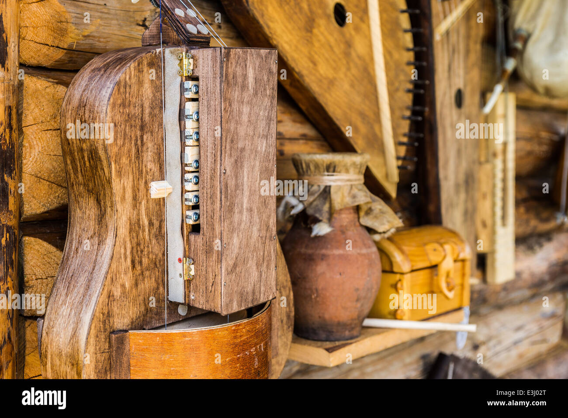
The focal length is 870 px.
Let me know the depth of the clay jug.
Answer:
Looks like 45.1 inches.
how far away is the chest lid from the camera in this shot
Answer:
It's 51.2 inches away.
please estimate depth for the wooden dowel stick located at (418,325)
Answer:
The camera is 49.2 inches from the wooden dowel stick located at (418,325).
How much distance separates the camera from the guitar-shaped wooden body located at (143,221)?
Answer:
Maybe 36.7 inches.
quick q: the spot at (33,183) farther from cam than the spot at (354,113)? Answer yes or no.
Answer:
no
What's the z-distance of the spot at (44,123) from the camera?
Answer:
39.2 inches from the camera.
I'd like the distance from the camera to the spot at (256,349).
Answer:
That's 38.3 inches.
